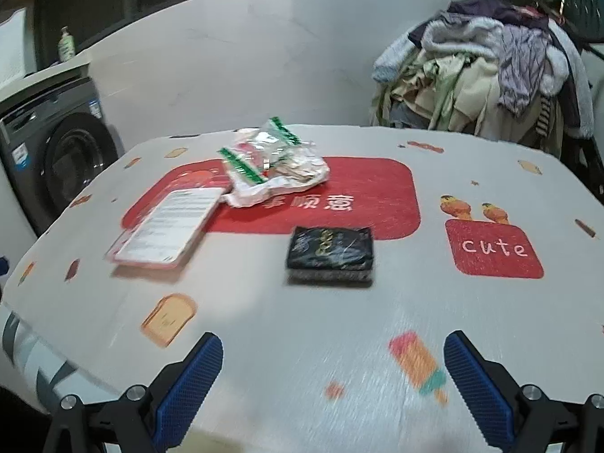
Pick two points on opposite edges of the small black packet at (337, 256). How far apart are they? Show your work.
Real size ~ 6.4 cm
Opposite edges: (286, 256), (374, 256)
Apparent size = 374 - 286 = 88 px
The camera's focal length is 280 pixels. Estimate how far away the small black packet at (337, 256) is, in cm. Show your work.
Depth = focal length * real size / apparent size = 280 * 6.4 / 88 = 20.4 cm
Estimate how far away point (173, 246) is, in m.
0.23
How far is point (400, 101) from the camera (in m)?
0.79
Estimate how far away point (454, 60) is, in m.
0.57
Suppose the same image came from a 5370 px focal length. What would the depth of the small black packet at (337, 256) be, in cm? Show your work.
Depth = focal length * real size / apparent size = 5370 * 6.4 / 88 = 390.5 cm
